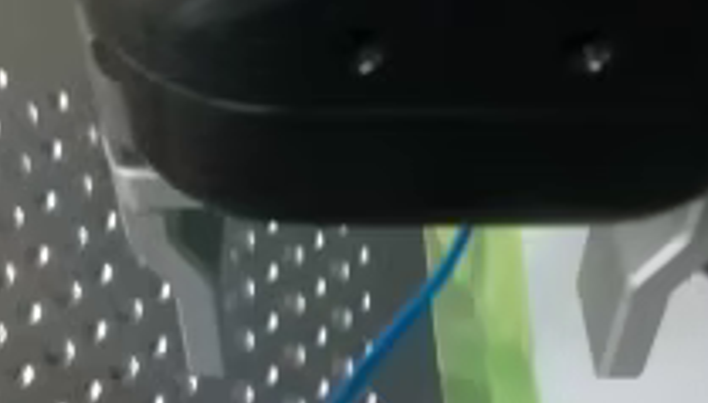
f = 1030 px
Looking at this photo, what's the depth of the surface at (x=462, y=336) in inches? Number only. 15.7
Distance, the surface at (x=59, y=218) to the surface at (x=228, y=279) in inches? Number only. 2.3
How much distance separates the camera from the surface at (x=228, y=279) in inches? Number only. 13.6
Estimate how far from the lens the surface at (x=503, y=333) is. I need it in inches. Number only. 16.3
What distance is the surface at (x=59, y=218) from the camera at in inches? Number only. 12.6
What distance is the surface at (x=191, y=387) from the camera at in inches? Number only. 12.5
